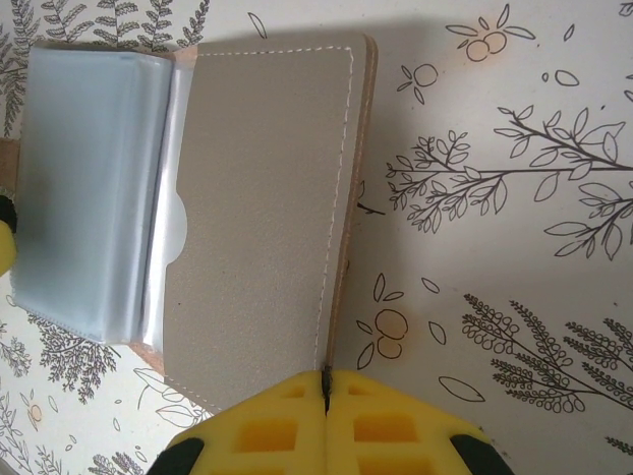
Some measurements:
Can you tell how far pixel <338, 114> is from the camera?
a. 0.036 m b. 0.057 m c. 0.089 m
c. 0.089 m
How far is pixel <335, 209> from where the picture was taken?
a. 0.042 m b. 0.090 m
b. 0.090 m
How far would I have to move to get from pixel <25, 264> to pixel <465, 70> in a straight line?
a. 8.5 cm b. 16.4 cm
b. 16.4 cm
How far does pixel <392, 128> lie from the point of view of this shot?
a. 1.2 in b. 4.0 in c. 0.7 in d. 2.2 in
b. 4.0 in
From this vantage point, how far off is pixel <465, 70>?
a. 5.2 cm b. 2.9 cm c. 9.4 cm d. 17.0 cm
c. 9.4 cm
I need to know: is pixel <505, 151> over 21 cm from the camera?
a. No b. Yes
a. No
